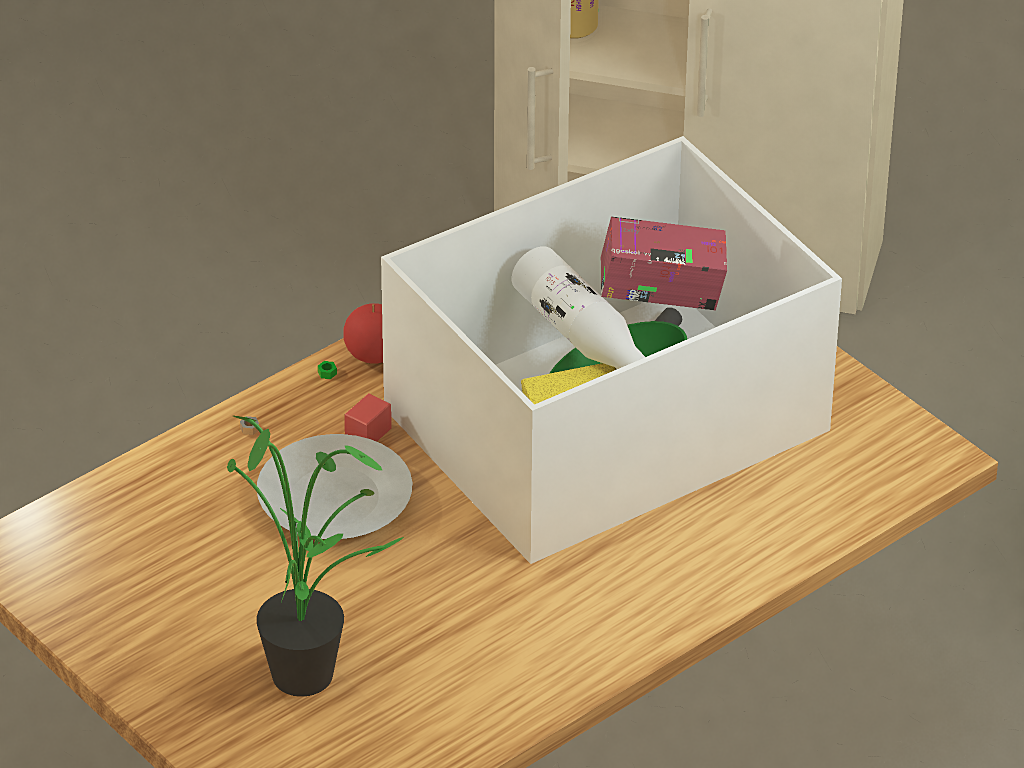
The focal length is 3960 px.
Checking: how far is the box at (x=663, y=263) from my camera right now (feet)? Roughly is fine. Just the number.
14
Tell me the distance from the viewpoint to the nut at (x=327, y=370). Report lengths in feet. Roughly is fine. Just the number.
15
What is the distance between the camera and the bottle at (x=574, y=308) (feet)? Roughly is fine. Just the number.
14
